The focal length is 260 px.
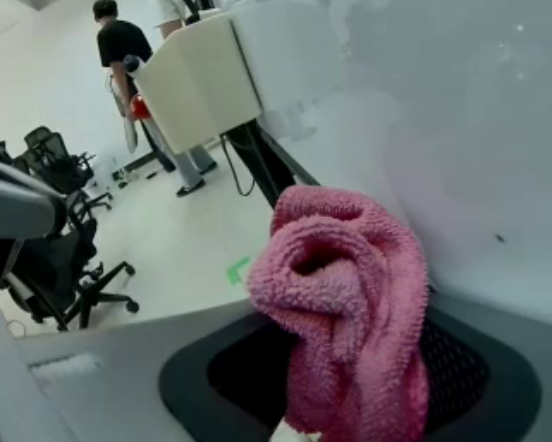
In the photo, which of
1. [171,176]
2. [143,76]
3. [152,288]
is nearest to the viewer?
[143,76]

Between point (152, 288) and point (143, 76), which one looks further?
point (152, 288)

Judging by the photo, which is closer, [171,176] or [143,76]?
[143,76]

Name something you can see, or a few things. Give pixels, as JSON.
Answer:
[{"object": "cloth", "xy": [343, 317]}]

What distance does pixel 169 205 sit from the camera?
2.370 metres

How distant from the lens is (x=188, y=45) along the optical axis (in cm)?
20.9

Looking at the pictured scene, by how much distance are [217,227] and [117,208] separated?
185.4 centimetres

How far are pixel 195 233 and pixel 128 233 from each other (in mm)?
907

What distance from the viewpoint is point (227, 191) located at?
203.4 centimetres

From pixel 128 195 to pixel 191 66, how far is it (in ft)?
11.218

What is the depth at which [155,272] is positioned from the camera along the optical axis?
5.627 feet

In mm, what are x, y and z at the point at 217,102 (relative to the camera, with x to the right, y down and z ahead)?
(-63, -114, 248)

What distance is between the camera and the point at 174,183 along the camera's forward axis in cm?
271.4

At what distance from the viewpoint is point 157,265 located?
1.765 m

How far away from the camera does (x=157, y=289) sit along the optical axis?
62.14 inches

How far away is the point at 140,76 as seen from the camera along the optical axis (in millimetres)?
227

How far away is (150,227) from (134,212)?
0.576 metres

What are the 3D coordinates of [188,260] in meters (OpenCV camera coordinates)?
(-0.531, 0.243, 1.650)
